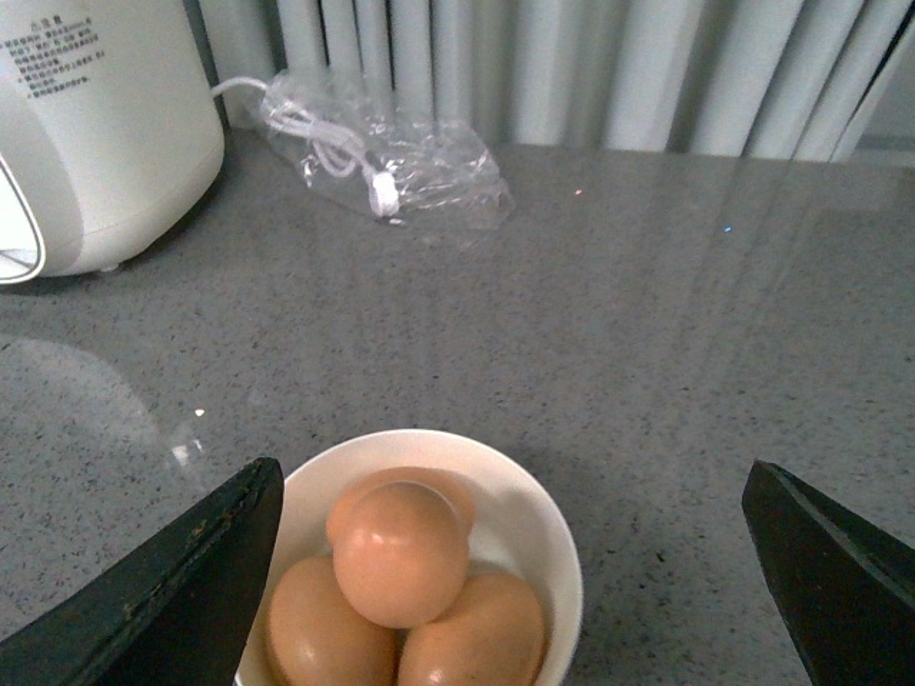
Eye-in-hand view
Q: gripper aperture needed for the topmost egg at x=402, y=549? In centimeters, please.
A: 4.1
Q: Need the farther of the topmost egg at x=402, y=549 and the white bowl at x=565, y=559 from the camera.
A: white bowl
